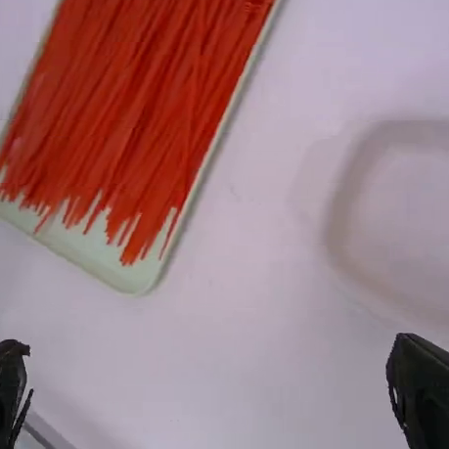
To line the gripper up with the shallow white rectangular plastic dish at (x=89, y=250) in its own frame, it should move 0.121 m to the left and 0.127 m down.
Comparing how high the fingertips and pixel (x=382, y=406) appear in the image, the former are higher.
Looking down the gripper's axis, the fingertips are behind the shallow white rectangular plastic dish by 0.266 m.
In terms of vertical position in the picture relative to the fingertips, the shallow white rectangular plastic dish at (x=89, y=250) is further up.
